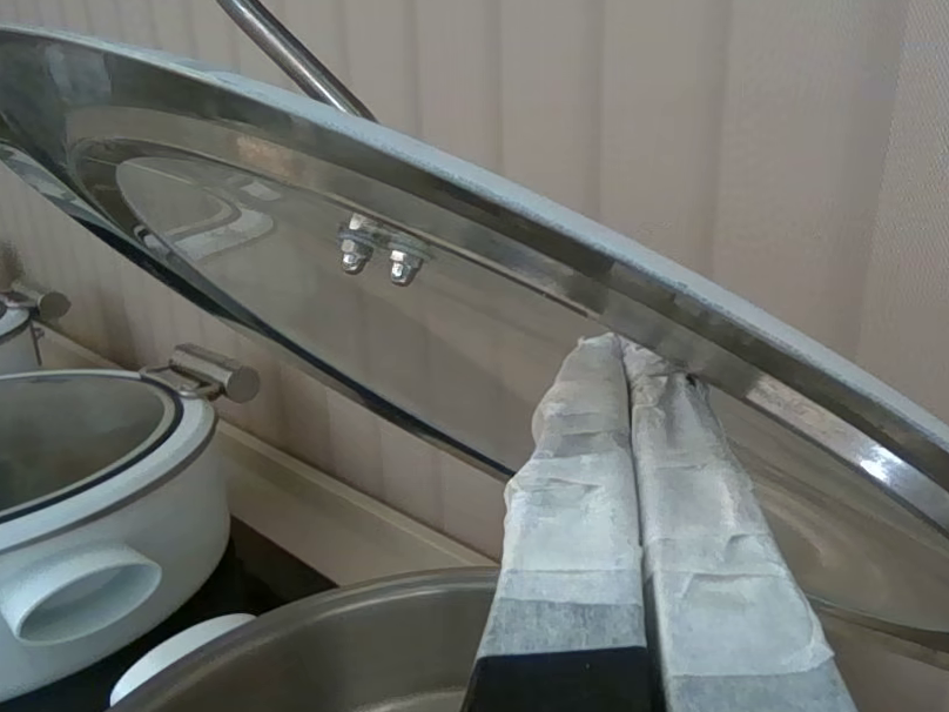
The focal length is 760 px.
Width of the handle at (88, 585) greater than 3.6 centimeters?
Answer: yes
